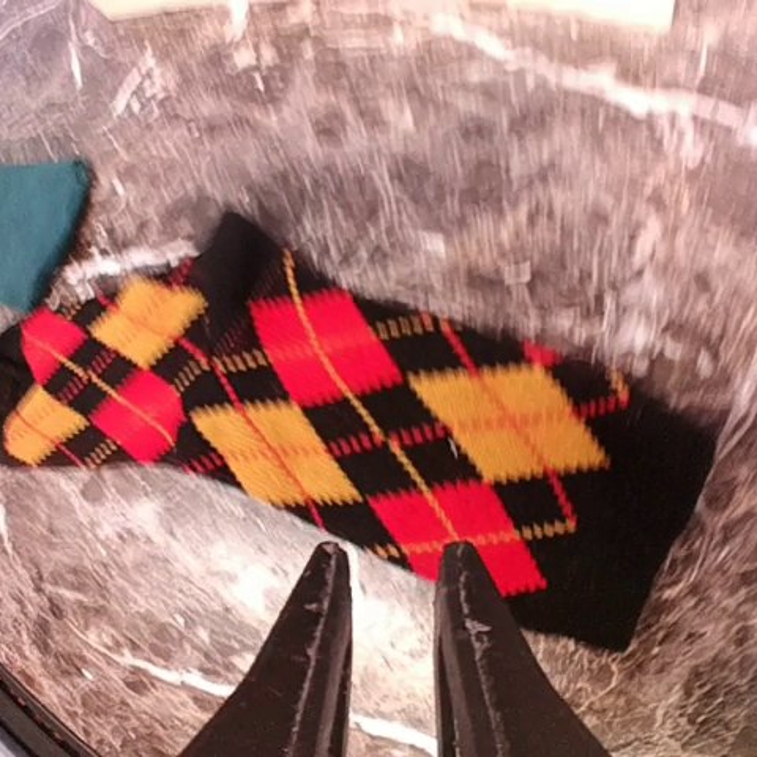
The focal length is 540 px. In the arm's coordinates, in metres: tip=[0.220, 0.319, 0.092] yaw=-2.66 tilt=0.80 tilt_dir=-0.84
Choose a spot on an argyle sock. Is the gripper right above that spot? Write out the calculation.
Argyle sock: pixel (406, 429)
Where the gripper would land: (462, 523)
Offset right in the image ≈ -0.017 m
Offset up in the image ≈ 0.028 m
Image right, in the arm's axes = (cos(yaw), sin(yaw)) = (cos(-2.66), sin(-2.66)) = (-0.886, -0.463)
Image up, in the arm's axes = (-sin(yaw), cos(yaw)) = (0.463, -0.886)
Move = offset right × image right + offset up × image up = -0.017 × (-0.886, -0.463) + 0.028 × (0.463, -0.886) = (0.028, -0.017) m
New position = tip + move = (0.220, 0.319) + (0.028, -0.017) = (0.248, 0.302) m
Distance to move = √(0.028² + (-0.017)²) = 0.033 m
Lined up (within 0.02 m)? 0.033 ≥ 0.02, so no
